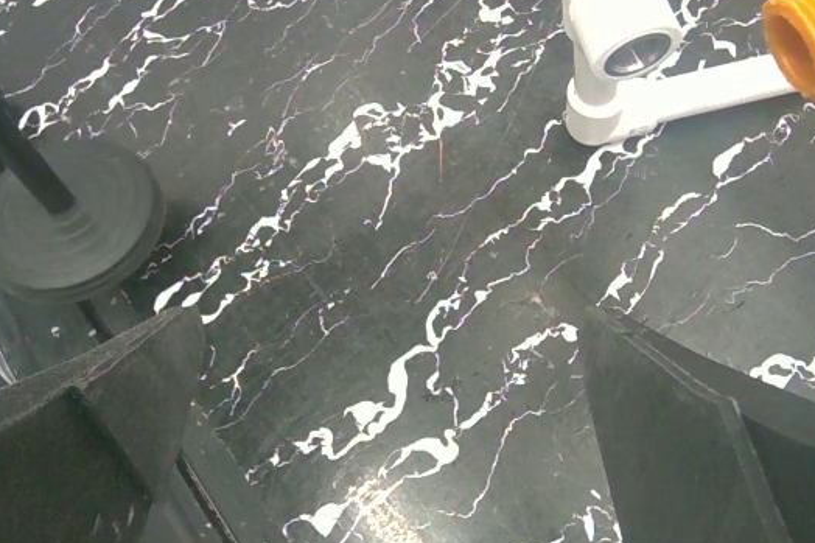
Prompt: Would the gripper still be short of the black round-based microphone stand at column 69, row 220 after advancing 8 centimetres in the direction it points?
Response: yep

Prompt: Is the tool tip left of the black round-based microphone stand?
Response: nope

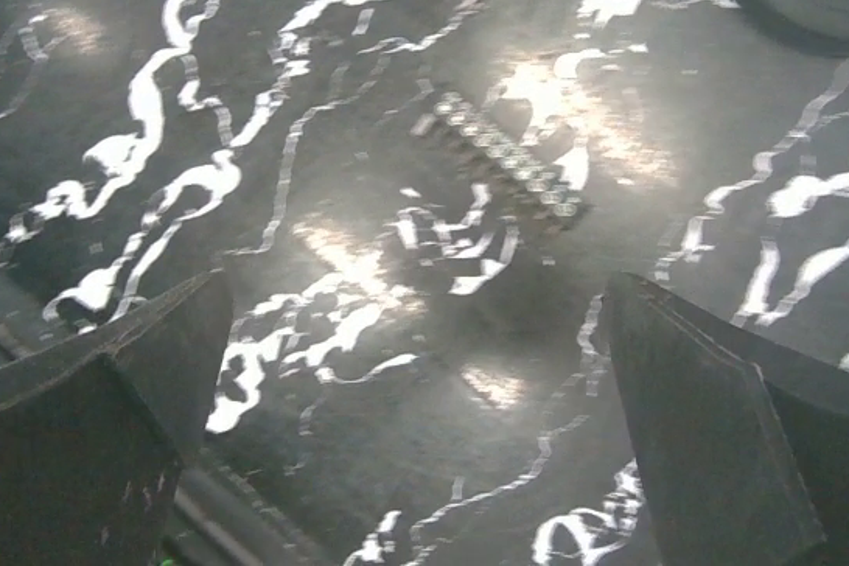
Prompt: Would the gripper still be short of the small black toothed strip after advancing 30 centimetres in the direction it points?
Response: nope

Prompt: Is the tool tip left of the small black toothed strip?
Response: yep

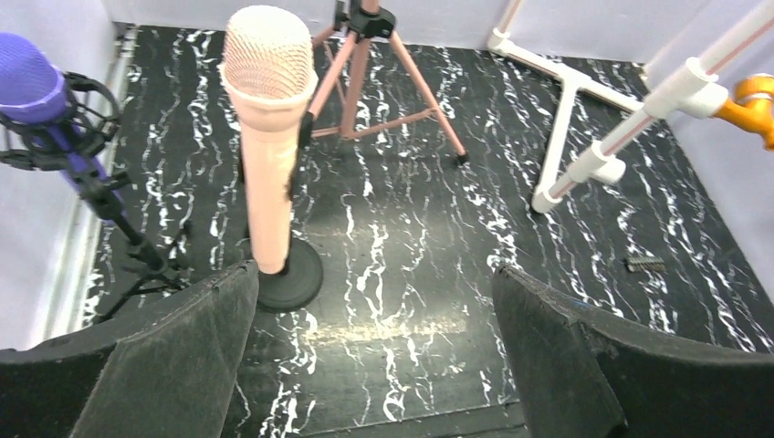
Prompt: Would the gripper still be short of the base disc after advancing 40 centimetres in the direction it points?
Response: nope

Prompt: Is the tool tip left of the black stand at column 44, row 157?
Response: nope

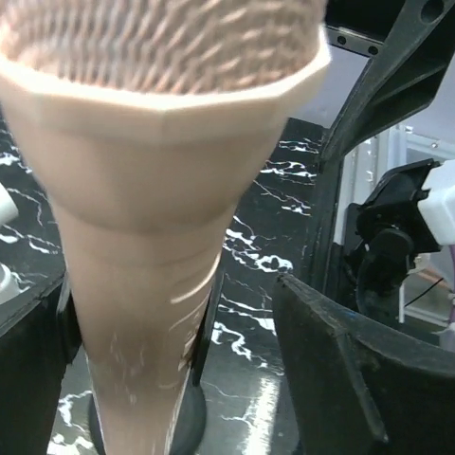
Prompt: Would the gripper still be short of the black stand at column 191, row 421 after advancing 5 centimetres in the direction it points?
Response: nope

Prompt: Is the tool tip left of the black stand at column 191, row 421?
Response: yep

